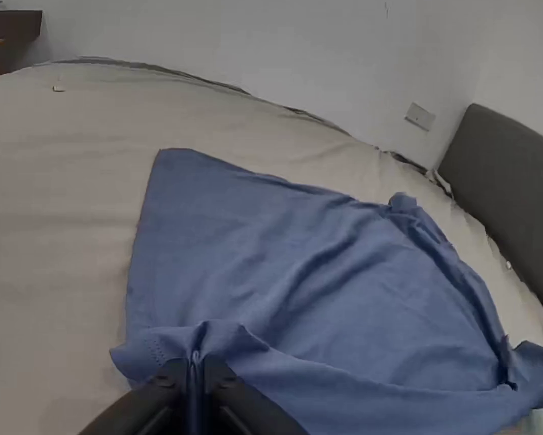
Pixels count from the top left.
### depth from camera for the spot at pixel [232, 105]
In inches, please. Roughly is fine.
About 37 in.

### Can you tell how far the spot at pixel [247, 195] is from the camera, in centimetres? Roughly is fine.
About 40 cm.

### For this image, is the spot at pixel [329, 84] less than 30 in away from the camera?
No.

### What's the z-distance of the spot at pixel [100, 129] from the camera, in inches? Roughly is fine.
About 17 in.

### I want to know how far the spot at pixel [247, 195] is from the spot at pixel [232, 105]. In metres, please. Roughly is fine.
About 0.64 m.

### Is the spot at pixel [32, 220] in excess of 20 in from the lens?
No.

